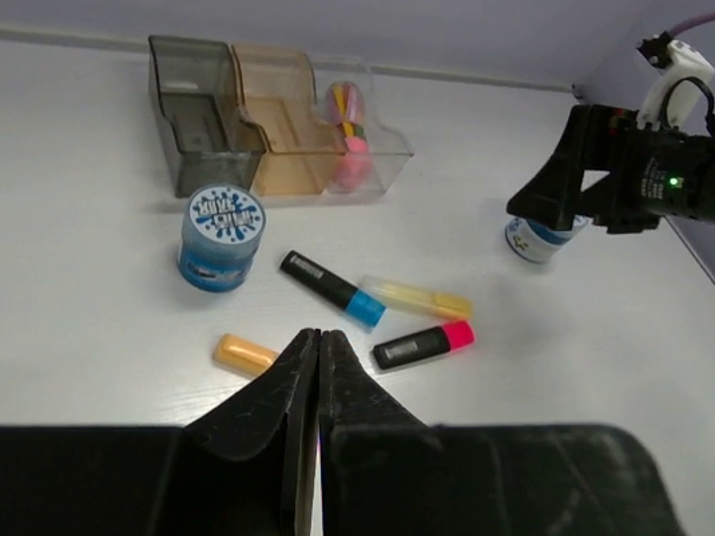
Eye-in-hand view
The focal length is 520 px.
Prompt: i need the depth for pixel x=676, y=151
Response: 0.380 m

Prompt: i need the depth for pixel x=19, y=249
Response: 0.401 m

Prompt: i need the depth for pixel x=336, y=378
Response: 0.101 m

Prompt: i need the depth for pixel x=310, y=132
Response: 0.588 m

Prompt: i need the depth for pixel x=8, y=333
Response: 0.363 m

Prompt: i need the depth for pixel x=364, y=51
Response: 0.749 m

